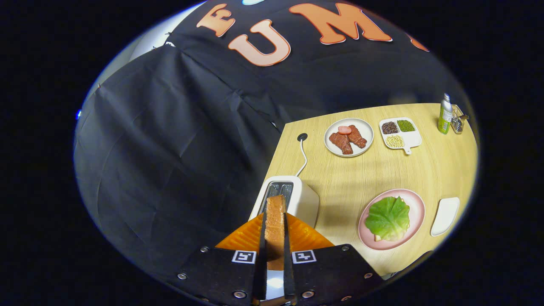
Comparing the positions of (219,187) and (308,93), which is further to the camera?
(219,187)

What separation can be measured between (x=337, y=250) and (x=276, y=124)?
40.14 inches

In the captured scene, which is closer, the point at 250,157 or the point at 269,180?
the point at 269,180

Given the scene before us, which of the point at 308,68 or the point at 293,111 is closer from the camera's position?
the point at 308,68

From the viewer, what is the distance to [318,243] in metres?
0.080

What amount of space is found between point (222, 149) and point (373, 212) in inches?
34.96

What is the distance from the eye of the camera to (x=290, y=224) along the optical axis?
113mm

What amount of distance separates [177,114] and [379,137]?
103.9 centimetres

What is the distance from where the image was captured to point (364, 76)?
0.421 metres

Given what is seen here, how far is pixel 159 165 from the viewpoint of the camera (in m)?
0.562

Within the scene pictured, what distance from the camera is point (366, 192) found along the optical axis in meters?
0.334

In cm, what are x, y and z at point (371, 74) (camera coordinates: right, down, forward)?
(42.0, -42.4, 38.6)

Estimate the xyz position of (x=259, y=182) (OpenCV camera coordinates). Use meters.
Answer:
(-0.126, 0.212, 1.070)

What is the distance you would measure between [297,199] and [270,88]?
78.4 centimetres

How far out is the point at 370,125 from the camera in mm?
418

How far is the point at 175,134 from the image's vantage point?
0.656 metres

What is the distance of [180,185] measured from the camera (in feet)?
2.069

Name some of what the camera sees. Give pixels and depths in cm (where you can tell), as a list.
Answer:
- pink plate (419, 208)
- desk (361, 178): 36.9 cm
- bread slice (275, 225): 10.7 cm
- toaster (297, 199): 28.1 cm
- leafy greens (388, 217)
